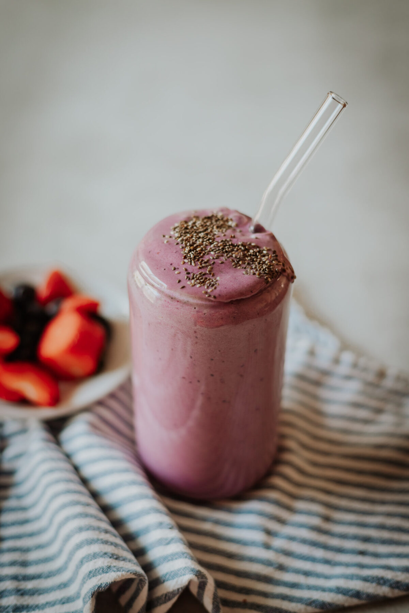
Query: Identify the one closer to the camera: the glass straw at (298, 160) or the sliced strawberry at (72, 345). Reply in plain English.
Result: the glass straw
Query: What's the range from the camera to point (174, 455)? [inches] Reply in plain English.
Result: 15.4 inches, roughly.
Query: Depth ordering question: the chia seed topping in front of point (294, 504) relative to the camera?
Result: Yep.
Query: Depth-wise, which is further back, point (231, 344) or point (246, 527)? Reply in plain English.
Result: That's point (246, 527).
